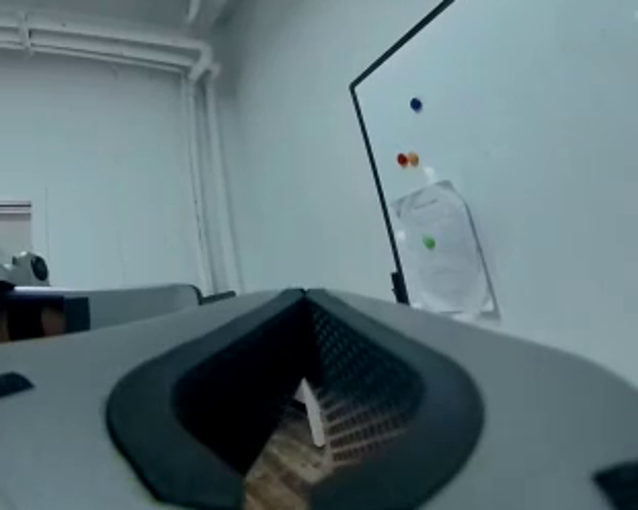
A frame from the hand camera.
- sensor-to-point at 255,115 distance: 223 cm
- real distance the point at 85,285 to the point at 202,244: 84 cm
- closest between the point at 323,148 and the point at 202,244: The point at 323,148
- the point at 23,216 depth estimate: 155 cm
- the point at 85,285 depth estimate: 177 cm
